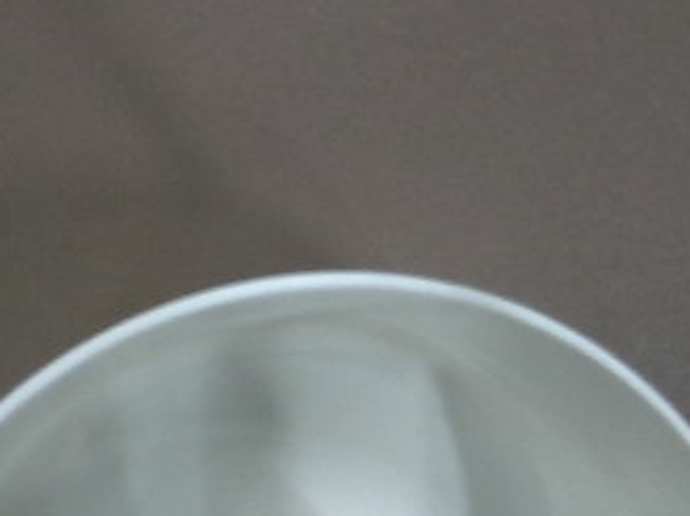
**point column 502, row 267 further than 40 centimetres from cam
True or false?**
False

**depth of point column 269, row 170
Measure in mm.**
157

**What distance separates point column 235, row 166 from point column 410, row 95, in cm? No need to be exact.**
3

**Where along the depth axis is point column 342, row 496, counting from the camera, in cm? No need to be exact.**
16

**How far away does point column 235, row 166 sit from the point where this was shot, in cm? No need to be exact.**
16

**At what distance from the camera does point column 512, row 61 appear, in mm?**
165

